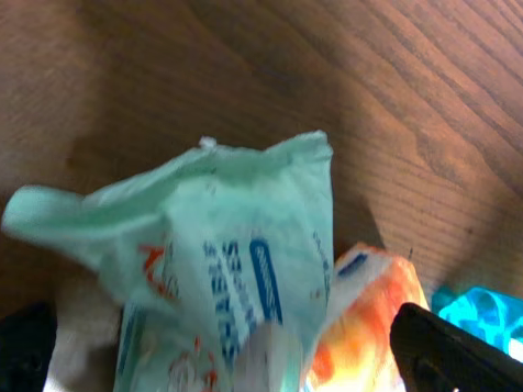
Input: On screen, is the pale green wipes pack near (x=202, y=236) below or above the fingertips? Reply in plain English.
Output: In the picture, the pale green wipes pack near (x=202, y=236) is above the fingertips.
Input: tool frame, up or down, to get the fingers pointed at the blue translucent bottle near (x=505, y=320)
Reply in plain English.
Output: Shift down.
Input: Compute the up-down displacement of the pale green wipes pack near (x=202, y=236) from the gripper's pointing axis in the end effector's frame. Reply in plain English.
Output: Target offset 1.2 in up.
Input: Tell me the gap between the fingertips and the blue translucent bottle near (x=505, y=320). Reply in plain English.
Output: 5.1 in from the fingertips.
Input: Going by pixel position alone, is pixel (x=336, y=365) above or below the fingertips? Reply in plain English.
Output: Pixel (x=336, y=365) appears below the fingertips in the photo.
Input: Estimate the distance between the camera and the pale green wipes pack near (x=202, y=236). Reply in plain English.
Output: About 3.0 in.
